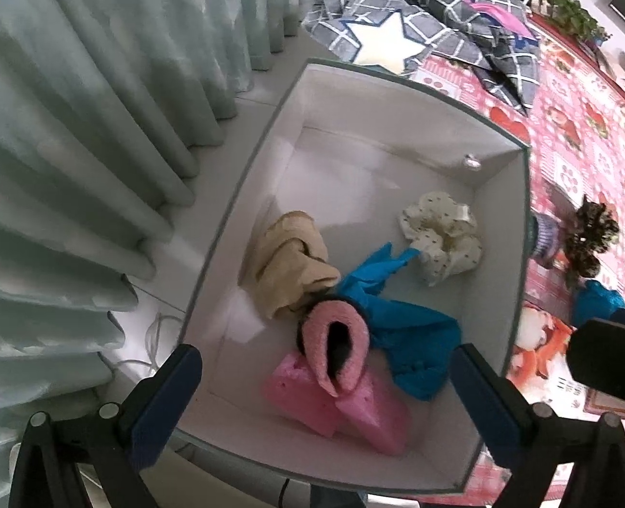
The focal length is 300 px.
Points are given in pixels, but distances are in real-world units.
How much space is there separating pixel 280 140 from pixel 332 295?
0.423 feet

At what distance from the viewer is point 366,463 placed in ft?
0.563

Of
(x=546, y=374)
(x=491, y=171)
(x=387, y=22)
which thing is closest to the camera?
(x=546, y=374)

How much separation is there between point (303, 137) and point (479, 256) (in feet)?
0.683

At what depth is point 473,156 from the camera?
0.804 ft

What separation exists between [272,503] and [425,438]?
0.790 m

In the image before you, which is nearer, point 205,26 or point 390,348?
point 390,348

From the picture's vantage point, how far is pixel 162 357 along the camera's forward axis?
29.86 inches

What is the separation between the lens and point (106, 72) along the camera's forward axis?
353mm

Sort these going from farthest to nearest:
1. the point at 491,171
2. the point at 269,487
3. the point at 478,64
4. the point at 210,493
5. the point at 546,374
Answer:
the point at 269,487 > the point at 210,493 > the point at 478,64 > the point at 491,171 > the point at 546,374

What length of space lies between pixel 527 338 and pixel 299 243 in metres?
0.204

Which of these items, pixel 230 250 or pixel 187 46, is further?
pixel 187 46

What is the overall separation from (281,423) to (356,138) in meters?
0.281

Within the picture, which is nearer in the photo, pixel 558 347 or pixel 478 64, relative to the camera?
pixel 558 347

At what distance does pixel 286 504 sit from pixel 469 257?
0.900m

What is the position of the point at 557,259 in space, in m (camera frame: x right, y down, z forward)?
(0.308, 0.004, 0.279)

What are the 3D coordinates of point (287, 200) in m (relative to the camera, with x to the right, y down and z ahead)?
(-0.024, -0.050, 0.275)

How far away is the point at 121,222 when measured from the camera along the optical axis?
0.633m

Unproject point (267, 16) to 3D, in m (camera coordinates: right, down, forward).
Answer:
(-0.162, -0.797, 0.746)

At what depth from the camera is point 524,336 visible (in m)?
0.192

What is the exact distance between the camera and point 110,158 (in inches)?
19.13

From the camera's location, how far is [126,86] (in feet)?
1.384

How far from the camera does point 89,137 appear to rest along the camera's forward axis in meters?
0.398
